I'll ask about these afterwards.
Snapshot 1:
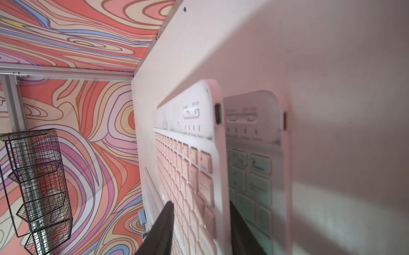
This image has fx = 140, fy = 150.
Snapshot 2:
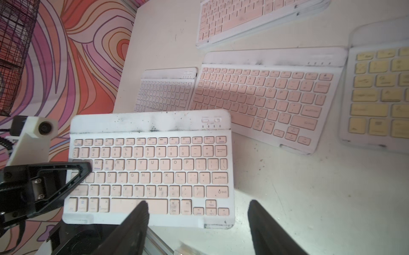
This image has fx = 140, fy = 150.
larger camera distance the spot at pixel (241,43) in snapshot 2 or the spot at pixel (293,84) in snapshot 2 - the spot at pixel (241,43) in snapshot 2
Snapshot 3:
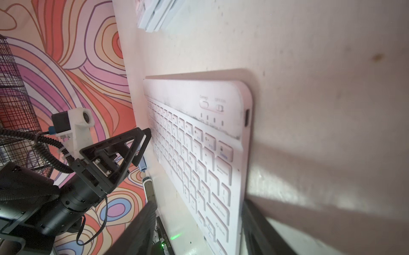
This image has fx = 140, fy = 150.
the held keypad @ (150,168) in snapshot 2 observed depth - 8.0 inches
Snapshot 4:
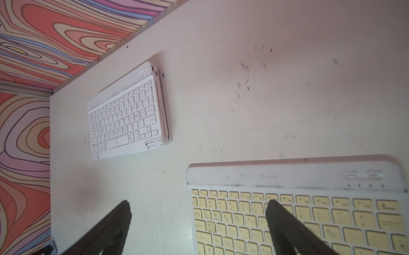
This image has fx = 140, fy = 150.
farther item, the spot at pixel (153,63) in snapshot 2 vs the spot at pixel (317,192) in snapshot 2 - the spot at pixel (153,63) in snapshot 2
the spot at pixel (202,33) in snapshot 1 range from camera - 5.6 inches
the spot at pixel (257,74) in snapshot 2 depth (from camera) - 10.6 inches
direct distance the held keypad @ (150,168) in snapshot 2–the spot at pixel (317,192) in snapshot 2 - 9.0 inches
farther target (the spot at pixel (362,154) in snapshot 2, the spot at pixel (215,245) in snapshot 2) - the spot at pixel (215,245) in snapshot 2
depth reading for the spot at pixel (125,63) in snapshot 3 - 19.3 inches
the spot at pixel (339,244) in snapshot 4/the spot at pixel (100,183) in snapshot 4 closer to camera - the spot at pixel (339,244) in snapshot 4
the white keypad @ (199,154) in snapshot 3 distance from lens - 5.0 inches
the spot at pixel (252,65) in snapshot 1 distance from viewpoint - 3.7 inches
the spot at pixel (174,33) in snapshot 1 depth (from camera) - 8.0 inches
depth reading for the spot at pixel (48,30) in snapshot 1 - 11.4 inches
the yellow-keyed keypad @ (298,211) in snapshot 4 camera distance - 6.8 inches
